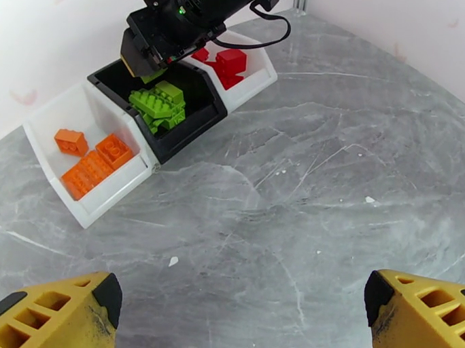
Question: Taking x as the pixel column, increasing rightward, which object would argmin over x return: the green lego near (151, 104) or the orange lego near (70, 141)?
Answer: the orange lego

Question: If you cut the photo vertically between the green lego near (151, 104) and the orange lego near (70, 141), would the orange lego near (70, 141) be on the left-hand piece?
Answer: yes

